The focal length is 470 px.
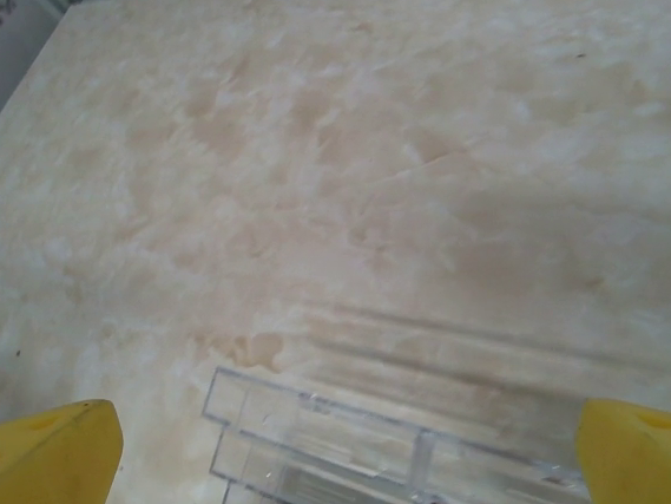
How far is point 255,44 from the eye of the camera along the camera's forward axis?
1.593 ft

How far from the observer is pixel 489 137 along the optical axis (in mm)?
335

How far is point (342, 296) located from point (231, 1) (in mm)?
409

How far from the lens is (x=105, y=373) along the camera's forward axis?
37.0cm

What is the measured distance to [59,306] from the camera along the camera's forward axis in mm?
424

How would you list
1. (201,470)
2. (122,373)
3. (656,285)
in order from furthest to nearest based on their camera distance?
(122,373)
(201,470)
(656,285)

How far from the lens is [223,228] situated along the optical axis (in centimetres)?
39.1

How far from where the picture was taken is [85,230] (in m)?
0.46

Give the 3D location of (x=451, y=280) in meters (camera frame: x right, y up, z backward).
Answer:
(0.075, -0.018, -0.300)

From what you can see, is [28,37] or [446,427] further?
[28,37]

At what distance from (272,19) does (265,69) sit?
73mm

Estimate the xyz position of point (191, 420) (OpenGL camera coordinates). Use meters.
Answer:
(-0.100, -0.117, -0.325)

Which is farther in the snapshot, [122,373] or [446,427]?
[122,373]

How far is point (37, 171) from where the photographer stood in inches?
20.95

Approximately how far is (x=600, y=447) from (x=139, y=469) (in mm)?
323

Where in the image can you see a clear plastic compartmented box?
[322,437]

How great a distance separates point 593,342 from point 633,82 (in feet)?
0.62

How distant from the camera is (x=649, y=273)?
0.26 m
